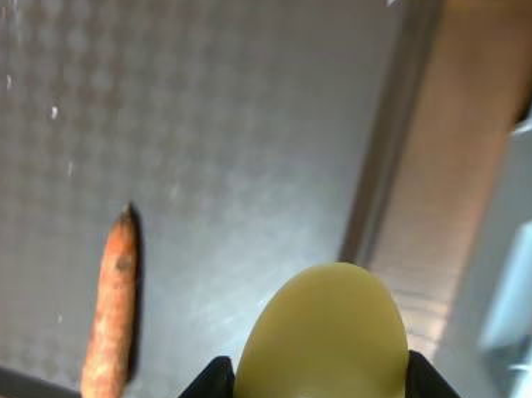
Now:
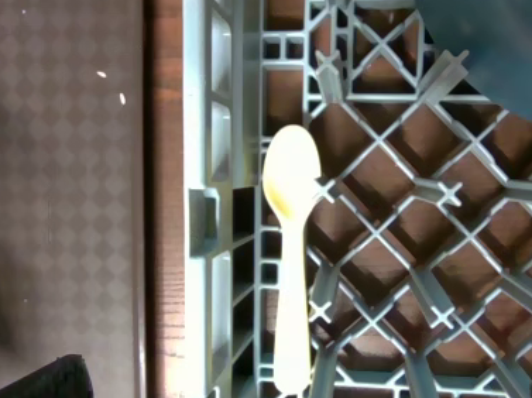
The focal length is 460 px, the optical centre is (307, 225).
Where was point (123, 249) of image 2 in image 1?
[344, 185]
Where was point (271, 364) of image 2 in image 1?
hidden
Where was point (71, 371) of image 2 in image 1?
on the gripper
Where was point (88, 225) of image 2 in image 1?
[307, 147]
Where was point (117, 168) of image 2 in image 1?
[364, 84]
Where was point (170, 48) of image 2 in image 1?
out of view
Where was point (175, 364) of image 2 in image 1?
hidden
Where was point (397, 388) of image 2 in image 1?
out of view
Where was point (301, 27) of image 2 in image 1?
out of view
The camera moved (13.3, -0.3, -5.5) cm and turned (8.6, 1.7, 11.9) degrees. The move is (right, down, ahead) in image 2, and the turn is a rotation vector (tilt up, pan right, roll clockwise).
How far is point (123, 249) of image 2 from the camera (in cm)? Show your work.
Match in image 1: (344, 185)
Lens distortion: small
Corrected for the turn = (344, 185) rotated by (-8.6, -1.7, -11.9) degrees = (328, 248)
Parallax in x = 328 - 123 = 205 px
Pixels from centre = 328 - 307 = 21 px
Depth = (focal length * move right - pixels from centre * move ahead) / parallax = (460 * 13.3 - 21 * (-5.5)) / 205 = (6118 - (-115.5)) / 205 = 6233.5 / 205 = 30.4 cm
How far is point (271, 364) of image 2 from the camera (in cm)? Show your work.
Match in image 1: hidden, so can't triangulate
Depth by eye ≈ 28.5 cm
